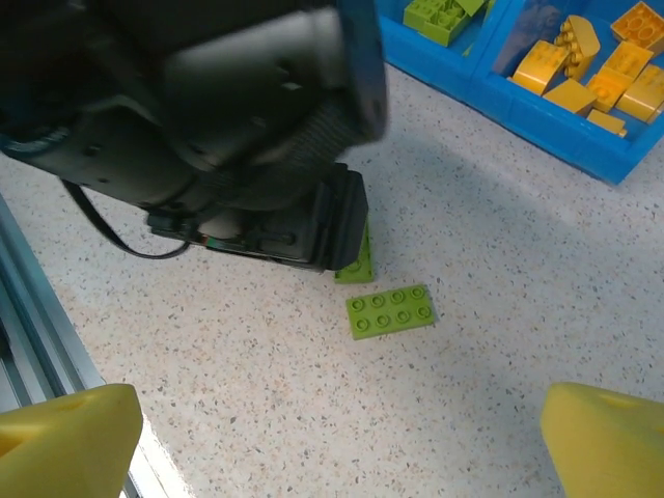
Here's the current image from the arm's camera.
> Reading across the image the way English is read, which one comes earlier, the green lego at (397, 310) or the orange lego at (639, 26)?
The green lego.
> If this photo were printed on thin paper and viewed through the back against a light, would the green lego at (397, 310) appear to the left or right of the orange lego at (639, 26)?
Right.
